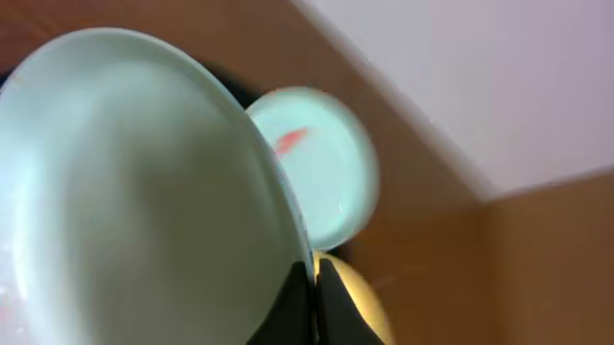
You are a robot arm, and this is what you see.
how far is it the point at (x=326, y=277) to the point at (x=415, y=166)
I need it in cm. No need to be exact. 58 centimeters
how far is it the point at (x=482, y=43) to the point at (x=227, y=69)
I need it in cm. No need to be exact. 41 centimeters
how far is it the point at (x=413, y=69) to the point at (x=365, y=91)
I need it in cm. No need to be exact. 9 centimeters
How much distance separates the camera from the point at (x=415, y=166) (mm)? 612 millimeters
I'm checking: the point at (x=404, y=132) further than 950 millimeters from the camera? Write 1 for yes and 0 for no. 0
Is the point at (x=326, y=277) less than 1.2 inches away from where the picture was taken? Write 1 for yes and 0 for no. 0
